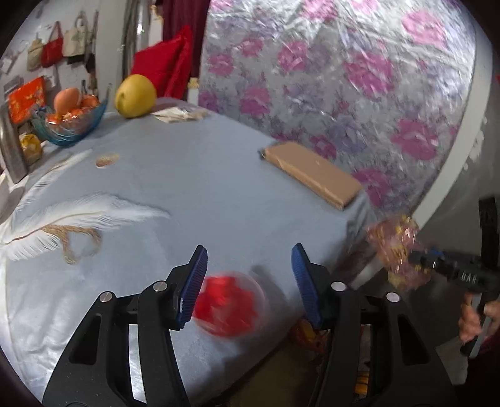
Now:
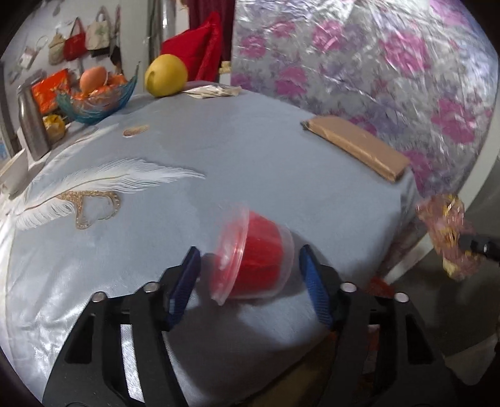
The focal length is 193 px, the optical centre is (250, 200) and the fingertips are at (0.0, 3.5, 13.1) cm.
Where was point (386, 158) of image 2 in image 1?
[335, 188]
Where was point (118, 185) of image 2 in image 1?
[96, 222]
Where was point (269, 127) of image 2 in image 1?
[228, 158]
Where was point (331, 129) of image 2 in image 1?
[285, 159]
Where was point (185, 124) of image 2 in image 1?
[151, 155]
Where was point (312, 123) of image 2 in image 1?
[268, 152]
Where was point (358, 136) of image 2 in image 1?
[312, 164]
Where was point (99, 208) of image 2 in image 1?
[83, 245]
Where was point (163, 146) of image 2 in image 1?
[133, 181]
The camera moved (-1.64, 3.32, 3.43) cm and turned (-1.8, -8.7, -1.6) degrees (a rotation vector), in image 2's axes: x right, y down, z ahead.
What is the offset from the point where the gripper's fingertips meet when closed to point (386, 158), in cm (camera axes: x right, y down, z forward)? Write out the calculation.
Match in image 1: (335, 188)
Lens distortion: too large to triangulate
Depth ≈ 21.1 cm
Right of the camera ≈ 18.4 cm
Down from the camera ≈ -5.6 cm
From the fingertips = (right, down, depth) − fingertips = (18.4, -5.6, 21.1) − (0.0, 3.5, 13.1) = (18.4, -9.1, 8.0) cm
Would the fingertips close on that exact spot? no
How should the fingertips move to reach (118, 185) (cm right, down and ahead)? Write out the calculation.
Match in image 1: (96, 222)
Lens distortion: too large to triangulate
Depth ≈ 17.6 cm
Right of the camera ≈ -14.6 cm
Down from the camera ≈ -1.6 cm
From the fingertips = (right, down, depth) − fingertips = (-14.6, -1.6, 17.6) − (0.0, 3.5, 13.1) = (-14.6, -5.1, 4.5) cm
Would the fingertips close on that exact spot? no
